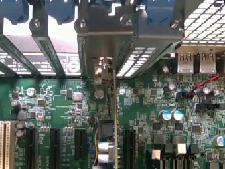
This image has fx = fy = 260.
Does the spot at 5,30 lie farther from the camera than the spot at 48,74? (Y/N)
N
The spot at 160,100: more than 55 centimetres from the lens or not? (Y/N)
N
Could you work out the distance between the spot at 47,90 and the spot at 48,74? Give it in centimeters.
1.6 centimetres
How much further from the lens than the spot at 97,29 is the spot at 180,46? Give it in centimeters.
8.6 centimetres
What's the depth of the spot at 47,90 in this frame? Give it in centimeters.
22.0 centimetres
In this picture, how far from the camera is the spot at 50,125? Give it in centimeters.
21.6 centimetres
